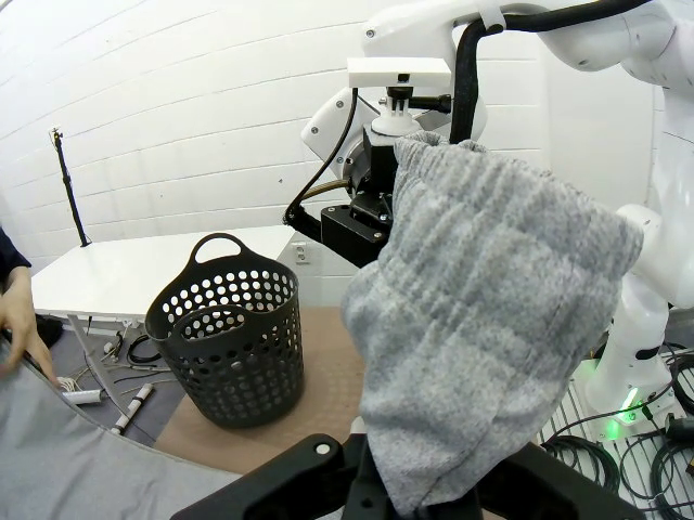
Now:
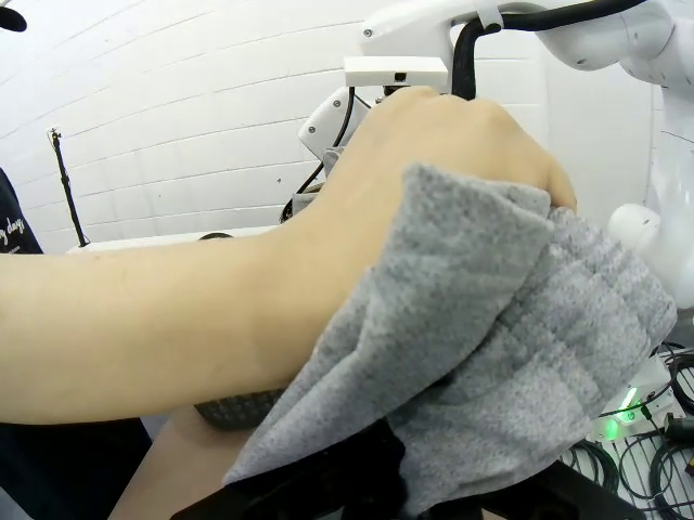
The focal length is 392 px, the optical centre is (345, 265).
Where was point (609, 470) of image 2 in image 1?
[610, 470]
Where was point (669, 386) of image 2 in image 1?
[670, 386]
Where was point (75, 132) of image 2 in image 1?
[76, 132]
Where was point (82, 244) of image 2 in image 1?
[84, 244]
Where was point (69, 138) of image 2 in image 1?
[71, 138]
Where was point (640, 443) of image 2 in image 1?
[641, 443]
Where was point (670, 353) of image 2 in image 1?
[671, 354]
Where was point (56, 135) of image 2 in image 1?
[58, 135]
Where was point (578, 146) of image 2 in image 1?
[579, 147]
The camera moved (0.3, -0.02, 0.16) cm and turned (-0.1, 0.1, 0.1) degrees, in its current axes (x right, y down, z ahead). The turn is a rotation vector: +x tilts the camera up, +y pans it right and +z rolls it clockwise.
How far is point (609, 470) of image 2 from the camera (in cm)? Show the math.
Same point in image 1: (610, 470)
Lens distortion: too large to triangulate
Estimated depth ≈ 50.3 cm
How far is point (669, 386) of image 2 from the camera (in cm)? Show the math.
Same point in image 1: (670, 386)
Lens distortion: too large to triangulate
Estimated depth ≈ 57.8 cm
